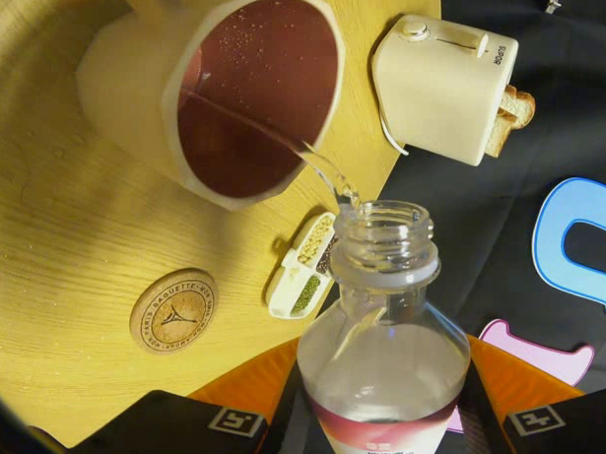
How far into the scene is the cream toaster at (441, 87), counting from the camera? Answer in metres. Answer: 0.269 m
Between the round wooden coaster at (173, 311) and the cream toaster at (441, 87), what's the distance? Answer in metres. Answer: 0.342 m
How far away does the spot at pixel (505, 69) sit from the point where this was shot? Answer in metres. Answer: 0.233 m
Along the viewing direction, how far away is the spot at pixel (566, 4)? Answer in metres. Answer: 0.427 m
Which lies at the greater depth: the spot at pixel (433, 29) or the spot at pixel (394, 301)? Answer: the spot at pixel (433, 29)
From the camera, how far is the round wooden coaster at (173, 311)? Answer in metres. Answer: 0.248 m
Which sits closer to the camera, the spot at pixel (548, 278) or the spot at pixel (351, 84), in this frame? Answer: the spot at pixel (351, 84)
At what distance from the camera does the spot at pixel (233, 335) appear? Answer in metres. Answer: 0.369 m
